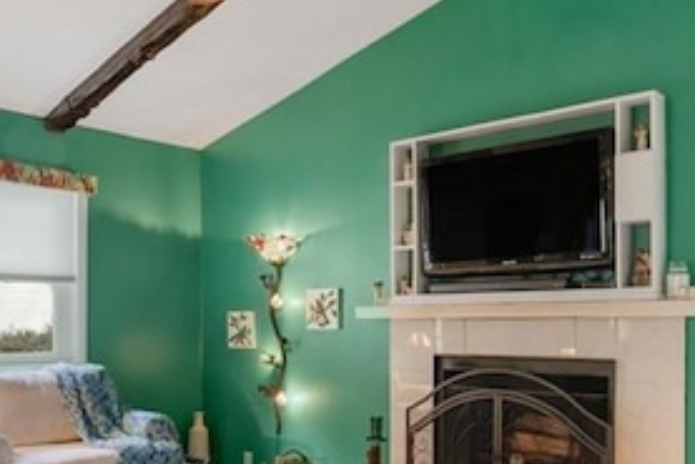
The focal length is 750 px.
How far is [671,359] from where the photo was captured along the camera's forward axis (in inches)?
136

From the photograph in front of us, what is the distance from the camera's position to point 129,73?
4379mm

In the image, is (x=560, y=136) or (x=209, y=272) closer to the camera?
(x=560, y=136)

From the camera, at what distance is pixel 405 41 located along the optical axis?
460 cm

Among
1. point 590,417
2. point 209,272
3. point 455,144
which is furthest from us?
point 209,272

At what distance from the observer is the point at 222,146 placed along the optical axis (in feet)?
18.3

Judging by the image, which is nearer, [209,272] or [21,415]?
[21,415]

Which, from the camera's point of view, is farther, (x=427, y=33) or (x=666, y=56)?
(x=427, y=33)

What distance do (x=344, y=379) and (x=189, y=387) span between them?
142cm

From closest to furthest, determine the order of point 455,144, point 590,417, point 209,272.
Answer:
point 590,417 → point 455,144 → point 209,272

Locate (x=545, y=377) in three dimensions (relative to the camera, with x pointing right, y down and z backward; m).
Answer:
(0.98, 0.74, -3.82)

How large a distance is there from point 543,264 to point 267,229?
2.06 meters

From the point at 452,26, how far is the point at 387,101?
1.78ft

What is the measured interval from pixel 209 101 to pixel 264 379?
1.91 meters

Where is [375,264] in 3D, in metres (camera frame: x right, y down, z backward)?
(0.15, 0.22, -4.61)

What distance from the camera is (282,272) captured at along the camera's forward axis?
5.06 meters

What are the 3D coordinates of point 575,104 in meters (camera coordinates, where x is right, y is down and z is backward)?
(1.09, -0.59, -3.90)

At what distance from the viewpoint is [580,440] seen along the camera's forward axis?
3.46 m

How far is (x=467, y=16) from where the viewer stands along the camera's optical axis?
4.35 metres

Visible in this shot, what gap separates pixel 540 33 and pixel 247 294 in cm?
251

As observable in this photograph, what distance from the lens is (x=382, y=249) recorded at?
458 cm

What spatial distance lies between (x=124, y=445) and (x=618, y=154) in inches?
117

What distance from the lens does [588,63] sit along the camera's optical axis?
3900 millimetres
